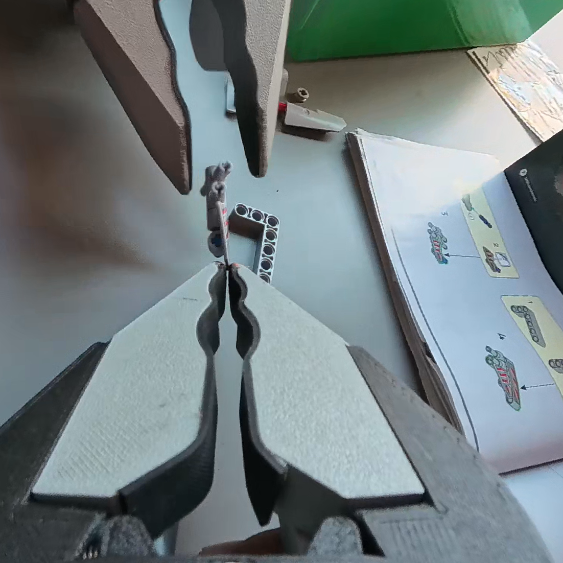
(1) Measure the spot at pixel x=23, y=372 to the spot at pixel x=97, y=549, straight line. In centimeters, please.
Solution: 10.2 cm
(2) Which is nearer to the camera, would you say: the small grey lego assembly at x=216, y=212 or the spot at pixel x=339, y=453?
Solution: The spot at pixel x=339, y=453
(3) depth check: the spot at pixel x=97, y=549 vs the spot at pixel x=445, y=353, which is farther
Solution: The spot at pixel x=445, y=353
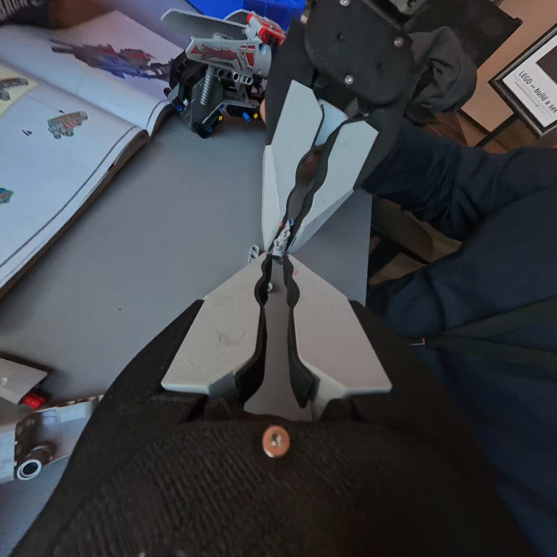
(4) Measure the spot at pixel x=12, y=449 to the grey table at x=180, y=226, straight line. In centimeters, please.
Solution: 15.0 cm
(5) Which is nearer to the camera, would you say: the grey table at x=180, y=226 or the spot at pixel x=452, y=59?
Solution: The grey table at x=180, y=226
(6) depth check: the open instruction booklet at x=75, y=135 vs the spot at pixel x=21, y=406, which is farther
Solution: The open instruction booklet at x=75, y=135
